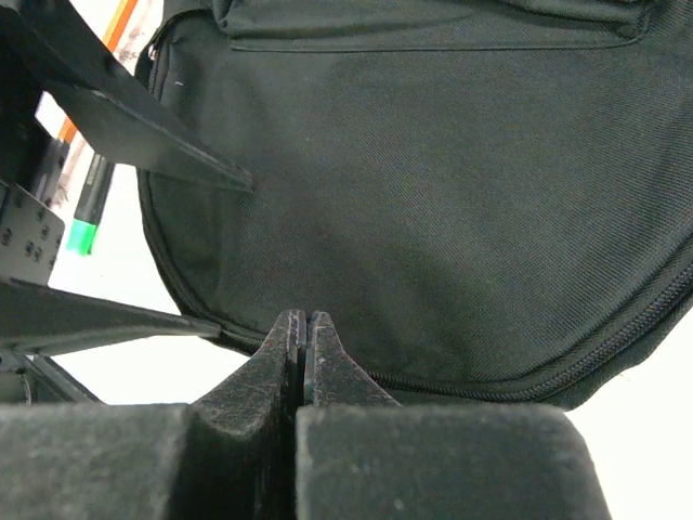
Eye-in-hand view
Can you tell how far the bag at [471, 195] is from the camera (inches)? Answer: 8.8 inches.
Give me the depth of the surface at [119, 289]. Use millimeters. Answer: 409 millimeters.
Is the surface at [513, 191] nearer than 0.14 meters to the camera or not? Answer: No.
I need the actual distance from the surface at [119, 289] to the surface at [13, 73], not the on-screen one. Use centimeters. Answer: 28.5 centimeters.
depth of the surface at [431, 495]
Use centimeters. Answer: 3.0 centimeters.
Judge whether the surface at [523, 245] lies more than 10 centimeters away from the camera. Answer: Yes.
